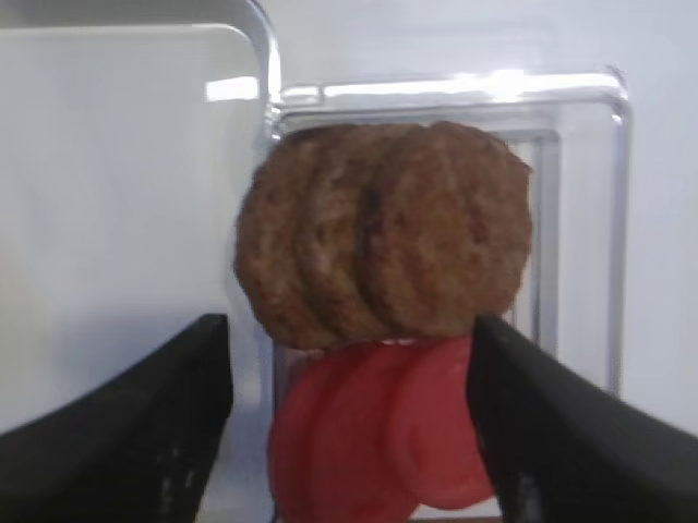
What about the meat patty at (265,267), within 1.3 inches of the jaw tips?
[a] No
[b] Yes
[a] No
